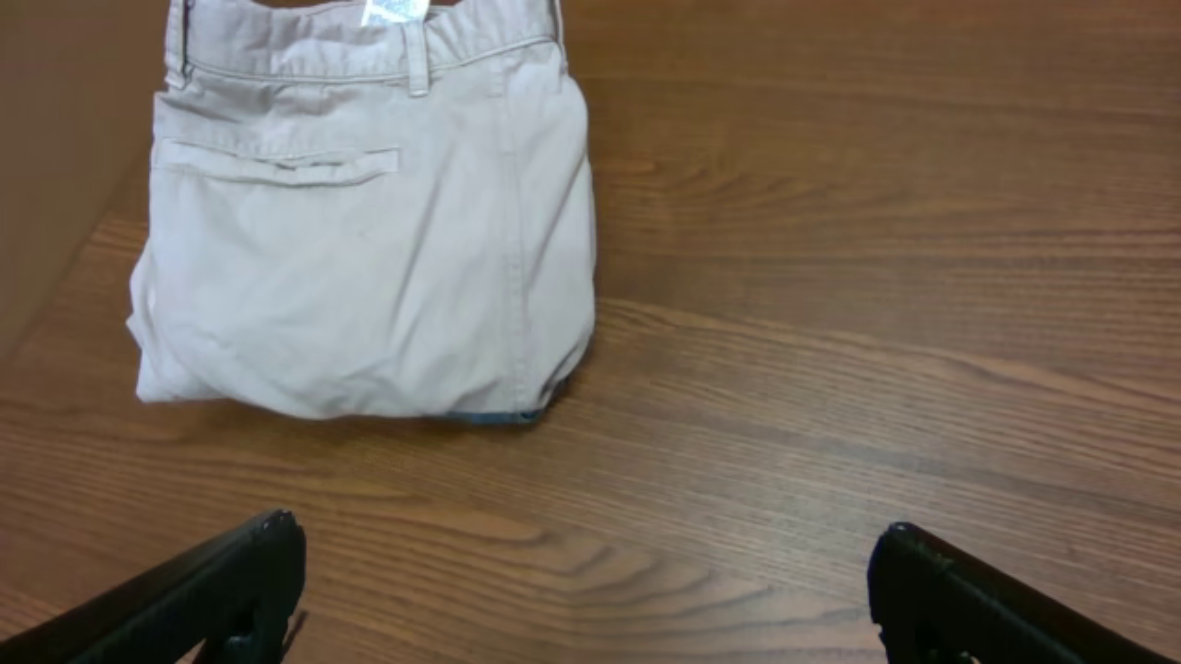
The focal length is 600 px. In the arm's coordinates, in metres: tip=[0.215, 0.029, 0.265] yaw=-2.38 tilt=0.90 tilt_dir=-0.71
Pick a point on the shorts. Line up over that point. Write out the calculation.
Shorts: at (362, 275)
Spot straight below the gripper: (642, 593)
Offset right in the image ≈ -0.142 m
Offset up in the image ≈ 0.152 m
Image right, in the arm's axes = (cos(yaw), sin(yaw)) = (cos(-2.38), sin(-2.38)) = (-0.724, -0.690)
Image up, in the arm's axes = (-sin(yaw), cos(yaw)) = (0.690, -0.724)
Move = offset right × image right + offset up × image up = -0.142 × (-0.724, -0.690) + 0.152 × (0.690, -0.724) = (0.208, -0.012) m
Goal = tip + move = (0.215, 0.029) + (0.208, -0.012) = (0.423, 0.017) m
Length of the move = √(0.208² + (-0.012)²) = 0.208 m
Already lined up (within 0.02 m)? 0.208 ≥ 0.02, so no
